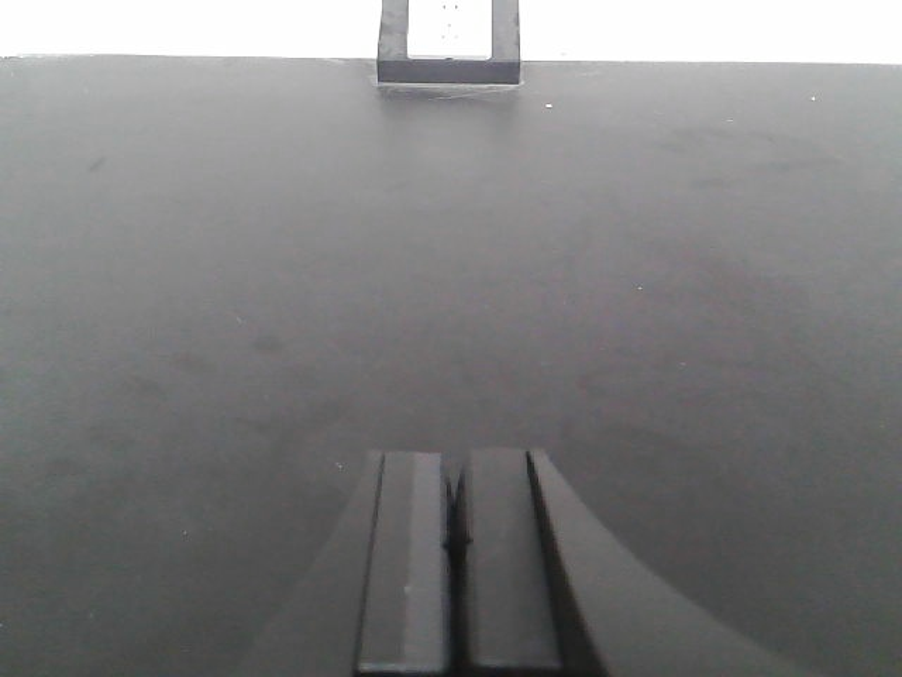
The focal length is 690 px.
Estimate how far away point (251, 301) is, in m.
0.399
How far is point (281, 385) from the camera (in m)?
0.340
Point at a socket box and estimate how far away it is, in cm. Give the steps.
Position in the image: (448, 40)
Edge pixels: (379, 43), (519, 43)
Size in the image = 519 − 379 = 140 px
Real size ≈ 14.4 cm
Depth = focal length × real size ÷ size in the image = 690 × 14.4 ÷ 140 = 71.0 cm
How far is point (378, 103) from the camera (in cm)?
67.4
